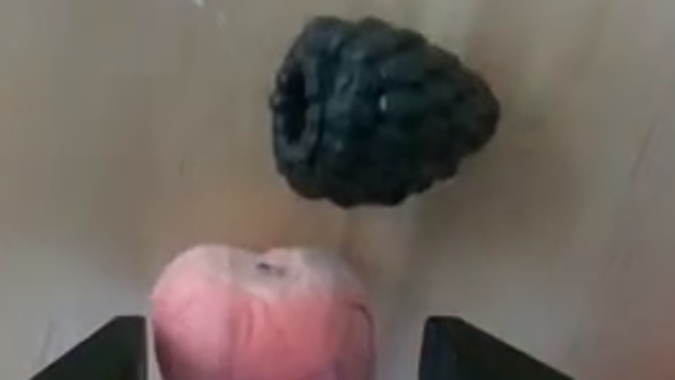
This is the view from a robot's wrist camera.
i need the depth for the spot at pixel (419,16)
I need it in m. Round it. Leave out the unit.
0.11
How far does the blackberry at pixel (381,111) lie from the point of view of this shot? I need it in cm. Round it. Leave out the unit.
10
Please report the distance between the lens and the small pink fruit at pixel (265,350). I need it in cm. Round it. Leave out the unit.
10
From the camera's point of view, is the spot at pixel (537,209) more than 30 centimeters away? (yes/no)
No.
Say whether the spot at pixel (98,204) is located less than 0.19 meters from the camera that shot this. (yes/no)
Yes.
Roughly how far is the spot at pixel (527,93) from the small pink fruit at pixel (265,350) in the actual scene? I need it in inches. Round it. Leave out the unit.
2
